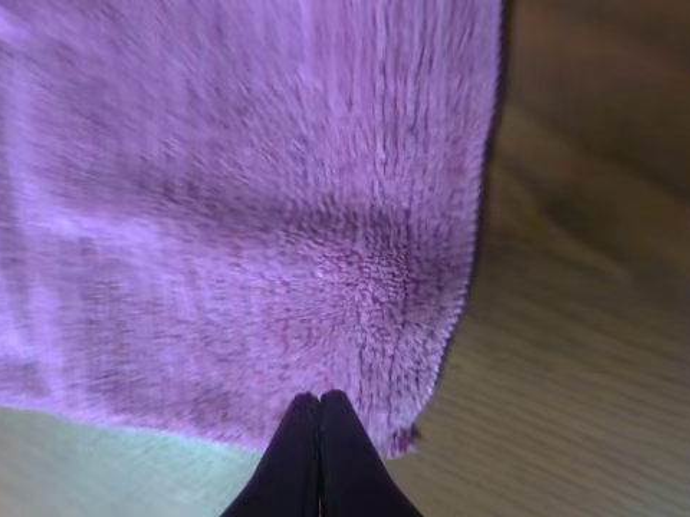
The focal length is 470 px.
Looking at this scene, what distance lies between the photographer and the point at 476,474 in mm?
148

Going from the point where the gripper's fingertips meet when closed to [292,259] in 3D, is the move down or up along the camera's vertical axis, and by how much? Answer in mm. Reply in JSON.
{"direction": "up", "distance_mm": 34}

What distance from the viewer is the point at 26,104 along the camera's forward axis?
0.441 feet

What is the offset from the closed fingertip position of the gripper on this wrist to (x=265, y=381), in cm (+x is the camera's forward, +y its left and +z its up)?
(5.2, 1.9, -0.5)

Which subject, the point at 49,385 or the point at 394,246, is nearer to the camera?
the point at 394,246

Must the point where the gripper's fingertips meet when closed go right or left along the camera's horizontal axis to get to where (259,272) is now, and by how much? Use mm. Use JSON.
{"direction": "left", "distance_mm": 19}

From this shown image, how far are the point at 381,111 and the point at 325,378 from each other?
0.08m

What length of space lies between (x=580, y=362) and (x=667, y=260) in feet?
0.12

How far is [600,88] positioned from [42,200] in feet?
0.53

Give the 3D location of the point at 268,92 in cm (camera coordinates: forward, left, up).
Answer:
(12.3, 2.1, 4.4)

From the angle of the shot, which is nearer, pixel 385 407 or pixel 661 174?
pixel 661 174

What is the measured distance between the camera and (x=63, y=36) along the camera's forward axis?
0.416ft

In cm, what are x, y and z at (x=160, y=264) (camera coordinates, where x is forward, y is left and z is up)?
(14.1, 5.7, -0.2)

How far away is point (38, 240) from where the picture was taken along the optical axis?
0.478 feet

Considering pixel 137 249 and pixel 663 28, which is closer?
pixel 663 28

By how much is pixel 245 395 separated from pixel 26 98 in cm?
11.4

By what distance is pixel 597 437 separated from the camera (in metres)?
0.14

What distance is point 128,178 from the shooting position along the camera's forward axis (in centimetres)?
13.5

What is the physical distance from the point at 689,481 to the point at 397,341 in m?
0.09

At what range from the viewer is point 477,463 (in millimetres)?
147

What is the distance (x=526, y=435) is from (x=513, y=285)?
48 mm

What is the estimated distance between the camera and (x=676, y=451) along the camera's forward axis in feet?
0.45

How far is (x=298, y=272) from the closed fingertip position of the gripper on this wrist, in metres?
0.05

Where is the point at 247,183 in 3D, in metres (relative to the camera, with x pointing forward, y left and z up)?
(0.131, 0.028, 0.021)

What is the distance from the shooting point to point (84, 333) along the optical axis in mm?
151
